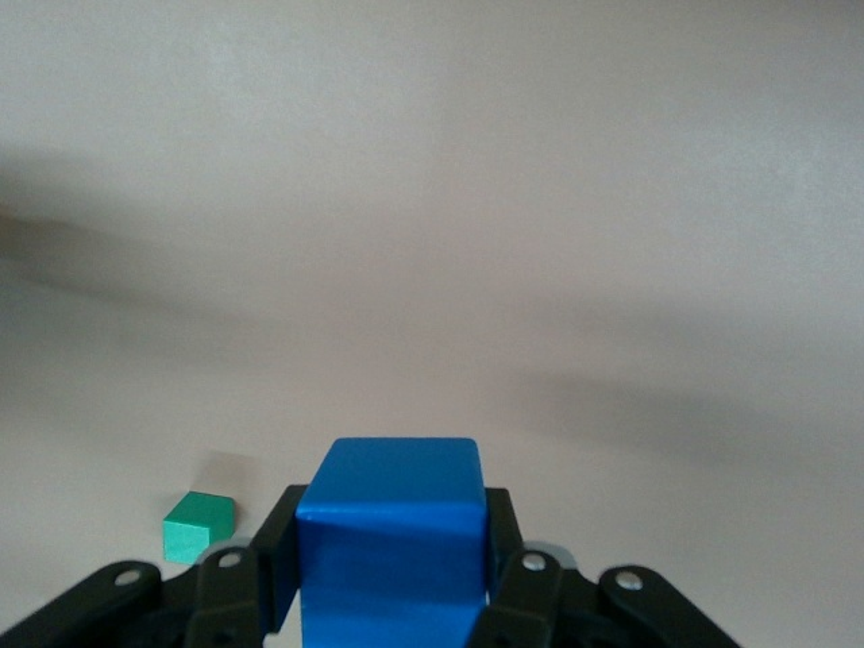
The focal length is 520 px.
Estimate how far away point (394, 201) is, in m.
0.447
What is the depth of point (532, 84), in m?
0.413
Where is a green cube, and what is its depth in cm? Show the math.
Pixel: (199, 520)
Edges: (164, 527), (234, 527)
Size in pixels = 234 - 164 = 70 px
Real size ≈ 6.7 cm
Depth = focal length · real size / size in pixels = 520 · 6.7 / 70 = 49.8 cm
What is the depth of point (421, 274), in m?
0.462
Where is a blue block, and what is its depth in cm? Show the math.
Pixel: (392, 512)
Edges: (299, 543), (483, 543)
Size in pixels = 483 - 299 = 184 px
Real size ≈ 4.6 cm
Depth = focal length · real size / size in pixels = 520 · 4.6 / 184 = 13.0 cm
